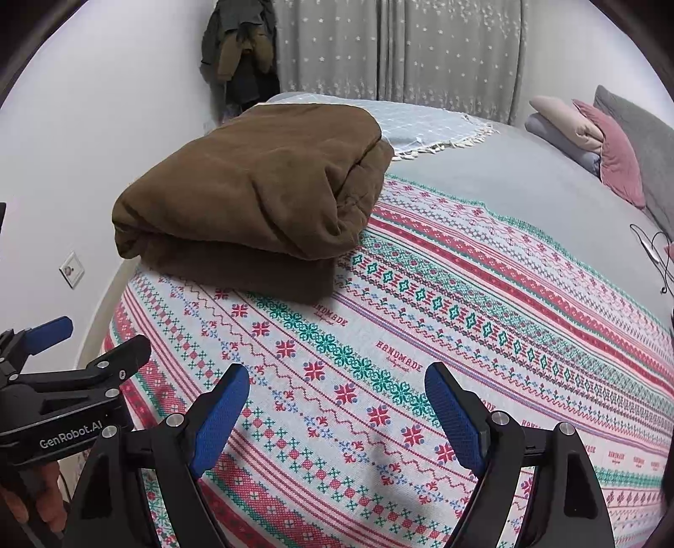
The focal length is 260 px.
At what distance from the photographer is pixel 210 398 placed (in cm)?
8.4

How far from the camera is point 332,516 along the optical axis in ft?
0.36

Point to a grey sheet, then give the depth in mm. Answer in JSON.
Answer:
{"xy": [527, 177], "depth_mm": 450}

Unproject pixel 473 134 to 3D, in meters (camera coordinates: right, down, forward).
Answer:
(0.446, -0.517, 0.643)

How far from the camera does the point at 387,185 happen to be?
35.1 cm

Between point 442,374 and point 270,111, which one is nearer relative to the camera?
point 442,374

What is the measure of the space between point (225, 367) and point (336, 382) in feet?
0.27

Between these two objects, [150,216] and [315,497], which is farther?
[150,216]

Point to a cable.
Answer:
(657, 253)

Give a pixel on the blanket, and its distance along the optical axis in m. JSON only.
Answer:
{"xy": [464, 316], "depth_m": 0.202}

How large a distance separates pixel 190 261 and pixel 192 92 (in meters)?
1.47

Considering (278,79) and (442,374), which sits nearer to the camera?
(442,374)

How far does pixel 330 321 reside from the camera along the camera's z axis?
201 millimetres

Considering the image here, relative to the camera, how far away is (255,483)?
4.81 inches

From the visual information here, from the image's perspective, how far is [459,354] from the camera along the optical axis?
0.592 feet

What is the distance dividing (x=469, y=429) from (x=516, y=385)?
137 millimetres

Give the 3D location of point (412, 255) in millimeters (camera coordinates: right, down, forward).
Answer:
(74, -37, 246)

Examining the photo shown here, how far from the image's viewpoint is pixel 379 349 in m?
0.18

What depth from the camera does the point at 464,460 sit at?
0.07m

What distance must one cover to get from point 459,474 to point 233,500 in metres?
0.14
